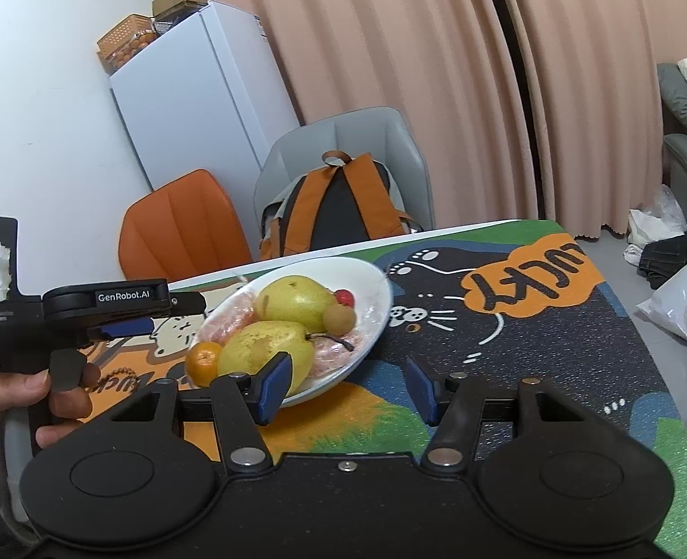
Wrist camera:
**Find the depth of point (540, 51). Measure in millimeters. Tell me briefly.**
965 mm from the camera.

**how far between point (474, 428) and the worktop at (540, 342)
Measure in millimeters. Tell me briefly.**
205 mm

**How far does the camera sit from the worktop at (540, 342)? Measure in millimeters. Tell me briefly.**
Depth: 228 mm.

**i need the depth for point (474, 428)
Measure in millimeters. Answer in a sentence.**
It's roughly 66 mm from the lens.

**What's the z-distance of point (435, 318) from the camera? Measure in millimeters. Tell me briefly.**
About 296 mm.

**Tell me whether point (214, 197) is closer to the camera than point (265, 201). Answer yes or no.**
No.

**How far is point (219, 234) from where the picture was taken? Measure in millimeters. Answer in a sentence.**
Point (219, 234) sits about 1059 mm away.

